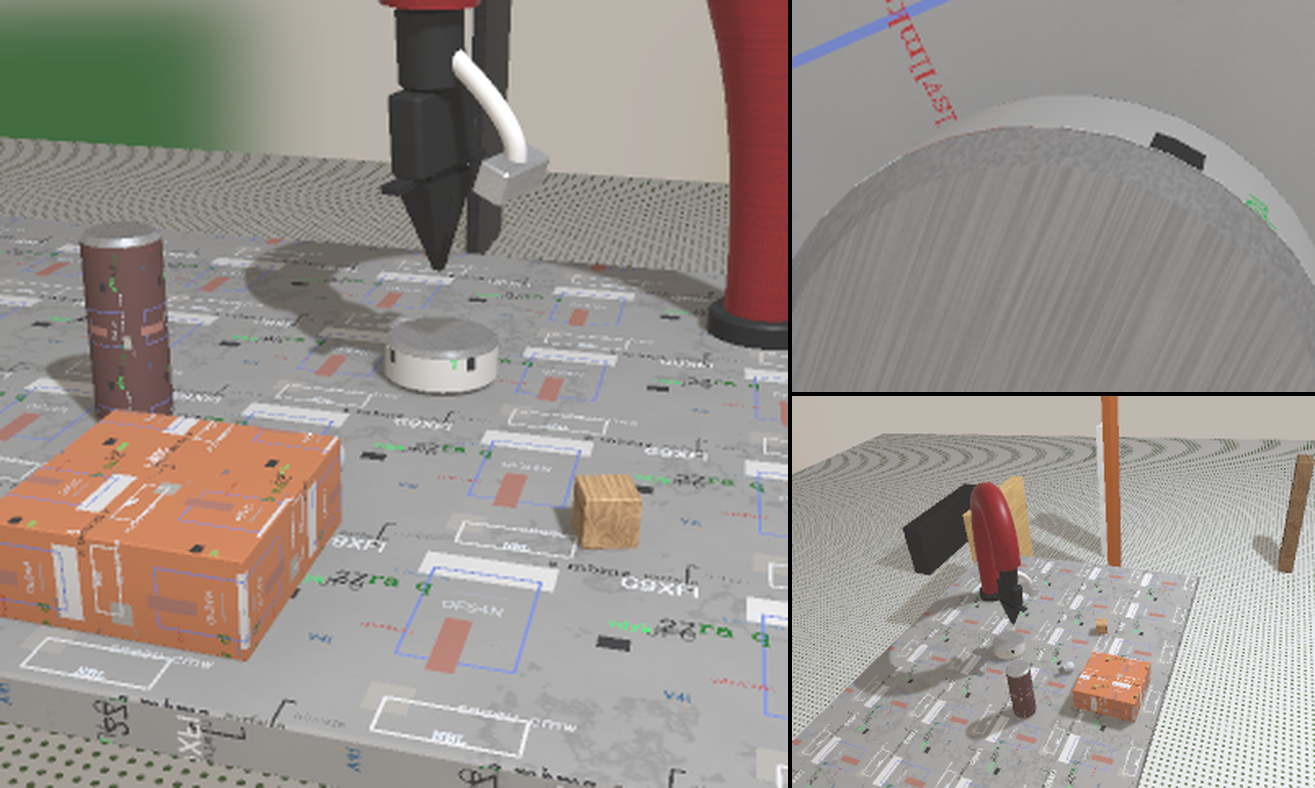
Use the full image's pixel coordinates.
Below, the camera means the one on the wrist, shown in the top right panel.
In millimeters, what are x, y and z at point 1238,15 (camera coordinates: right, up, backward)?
(28, 27, -152)

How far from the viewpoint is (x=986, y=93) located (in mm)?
163

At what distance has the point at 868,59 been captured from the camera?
16.5cm

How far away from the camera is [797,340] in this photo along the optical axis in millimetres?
141

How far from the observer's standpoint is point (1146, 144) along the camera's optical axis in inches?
5.13

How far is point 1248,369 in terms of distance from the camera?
12.9 cm

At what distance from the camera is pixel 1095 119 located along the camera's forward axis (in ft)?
0.451

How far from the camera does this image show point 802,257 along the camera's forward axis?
140mm

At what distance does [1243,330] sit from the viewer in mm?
128

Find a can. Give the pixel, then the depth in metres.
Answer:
(1062,378), 0.135 metres
